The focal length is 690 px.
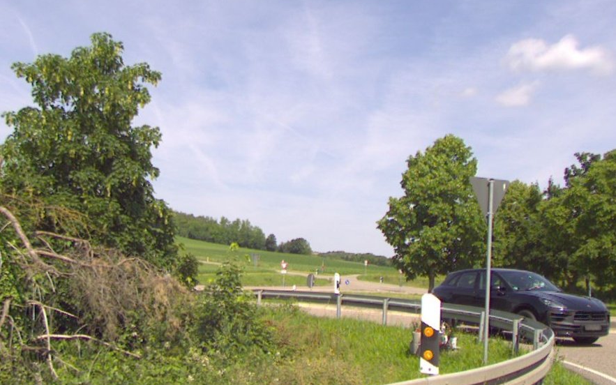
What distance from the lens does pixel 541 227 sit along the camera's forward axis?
5815 cm

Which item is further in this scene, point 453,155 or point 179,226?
point 453,155

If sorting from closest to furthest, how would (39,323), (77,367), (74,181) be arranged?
(77,367)
(39,323)
(74,181)

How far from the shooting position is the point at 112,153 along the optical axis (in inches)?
648

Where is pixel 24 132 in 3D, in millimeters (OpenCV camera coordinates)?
(-6871, -1420, 16296)

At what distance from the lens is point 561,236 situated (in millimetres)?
57099

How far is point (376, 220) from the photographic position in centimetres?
5815

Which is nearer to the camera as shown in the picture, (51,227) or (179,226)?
(51,227)

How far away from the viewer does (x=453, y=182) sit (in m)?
55.7

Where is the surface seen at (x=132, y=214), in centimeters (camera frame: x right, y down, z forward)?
(-433, 50, 1666)

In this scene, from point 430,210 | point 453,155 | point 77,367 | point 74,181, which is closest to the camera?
point 77,367

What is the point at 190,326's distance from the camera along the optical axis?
12.5 meters

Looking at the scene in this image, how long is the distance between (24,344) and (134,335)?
3.01 m

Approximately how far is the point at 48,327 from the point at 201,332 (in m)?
2.83

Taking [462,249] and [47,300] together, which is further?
[462,249]

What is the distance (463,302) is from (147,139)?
8.48 m

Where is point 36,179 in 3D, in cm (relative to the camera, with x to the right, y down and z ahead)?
(-626, -31, 1542)

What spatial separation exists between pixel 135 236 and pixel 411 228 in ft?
140

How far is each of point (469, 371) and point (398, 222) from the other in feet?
153

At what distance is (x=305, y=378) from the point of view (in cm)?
1011

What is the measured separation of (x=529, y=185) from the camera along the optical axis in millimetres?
70872

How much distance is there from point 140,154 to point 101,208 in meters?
2.06

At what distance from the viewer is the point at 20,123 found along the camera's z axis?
16327 mm
